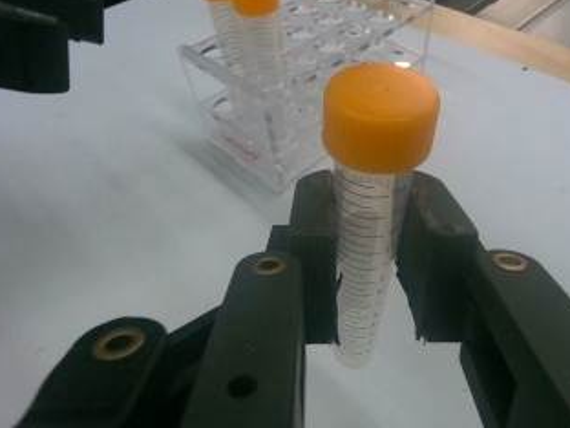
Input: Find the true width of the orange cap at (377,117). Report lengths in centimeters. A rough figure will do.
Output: approx. 2 cm
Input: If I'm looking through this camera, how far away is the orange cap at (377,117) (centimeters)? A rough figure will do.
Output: approx. 6 cm
